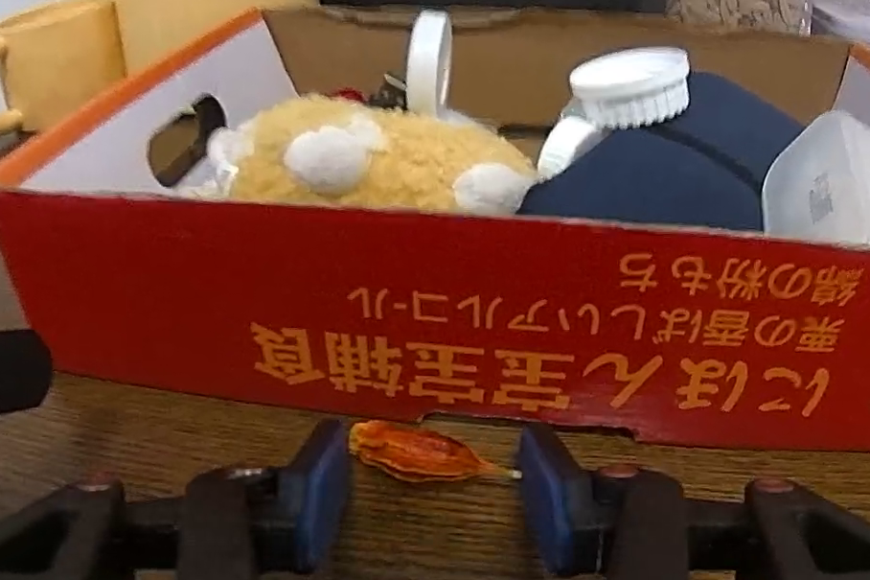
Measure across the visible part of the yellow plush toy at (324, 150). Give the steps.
Actual size ≈ 10.0 cm
Opposite edges: (208, 144), (530, 163)
Size in the image = √((530 - 208)² + (163 - 144)²) = 323 px
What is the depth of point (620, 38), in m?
0.337
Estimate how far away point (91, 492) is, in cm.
8.5
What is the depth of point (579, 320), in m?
0.163
